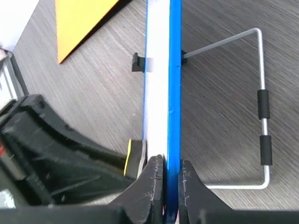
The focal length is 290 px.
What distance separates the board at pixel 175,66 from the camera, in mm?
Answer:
Roughly 131 mm from the viewpoint.
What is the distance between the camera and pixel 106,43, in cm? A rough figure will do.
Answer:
It's 47 cm away.
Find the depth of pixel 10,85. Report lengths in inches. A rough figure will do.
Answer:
I'd say 28 in.
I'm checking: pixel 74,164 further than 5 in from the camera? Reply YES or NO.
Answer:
YES
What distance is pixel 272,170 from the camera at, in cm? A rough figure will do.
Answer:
It's about 24 cm away.
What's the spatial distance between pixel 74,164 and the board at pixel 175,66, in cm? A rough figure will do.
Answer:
I get 16 cm.
